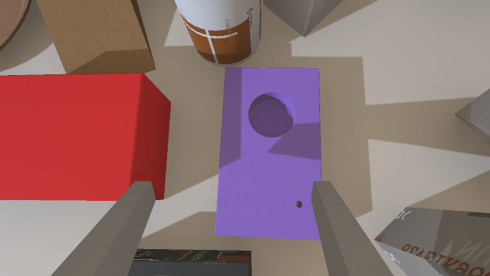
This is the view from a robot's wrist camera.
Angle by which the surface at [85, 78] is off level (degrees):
2°
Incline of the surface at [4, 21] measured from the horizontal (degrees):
0°
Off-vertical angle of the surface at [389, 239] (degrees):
0°
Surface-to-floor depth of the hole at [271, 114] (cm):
1.4 centimeters
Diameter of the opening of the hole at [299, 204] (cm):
0.4 centimeters
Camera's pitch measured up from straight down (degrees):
13°
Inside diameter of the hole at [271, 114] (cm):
3.1 centimeters
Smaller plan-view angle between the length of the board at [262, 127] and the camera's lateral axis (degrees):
88°
